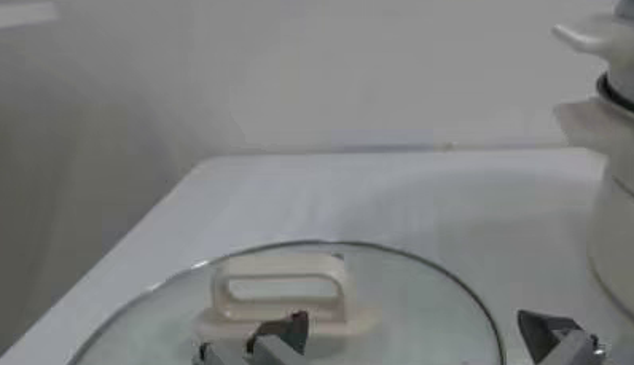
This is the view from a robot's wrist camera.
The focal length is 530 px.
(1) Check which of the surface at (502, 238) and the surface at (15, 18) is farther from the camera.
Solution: The surface at (15, 18)
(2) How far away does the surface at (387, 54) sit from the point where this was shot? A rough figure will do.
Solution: 26 inches
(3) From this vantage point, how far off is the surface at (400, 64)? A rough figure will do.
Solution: 26 inches
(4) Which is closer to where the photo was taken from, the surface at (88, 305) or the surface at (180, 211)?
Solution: The surface at (88, 305)
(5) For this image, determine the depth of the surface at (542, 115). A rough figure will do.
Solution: 26 inches
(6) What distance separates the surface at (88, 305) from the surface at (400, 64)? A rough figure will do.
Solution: 17 inches
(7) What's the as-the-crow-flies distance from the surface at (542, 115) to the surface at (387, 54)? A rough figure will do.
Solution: 9 inches
